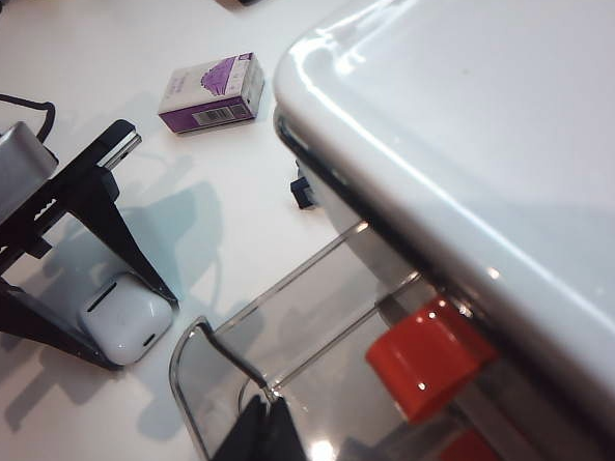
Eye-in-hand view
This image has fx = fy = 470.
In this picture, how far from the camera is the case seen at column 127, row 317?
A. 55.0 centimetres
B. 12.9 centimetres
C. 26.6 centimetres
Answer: C
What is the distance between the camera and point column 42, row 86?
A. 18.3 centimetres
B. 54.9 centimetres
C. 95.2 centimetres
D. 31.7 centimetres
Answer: B
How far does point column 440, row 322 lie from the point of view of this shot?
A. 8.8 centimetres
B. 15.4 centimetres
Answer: A
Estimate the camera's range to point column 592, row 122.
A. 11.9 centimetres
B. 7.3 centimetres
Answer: B
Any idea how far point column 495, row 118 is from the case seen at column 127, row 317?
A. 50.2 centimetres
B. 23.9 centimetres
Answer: B
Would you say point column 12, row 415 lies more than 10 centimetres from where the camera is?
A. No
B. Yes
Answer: B
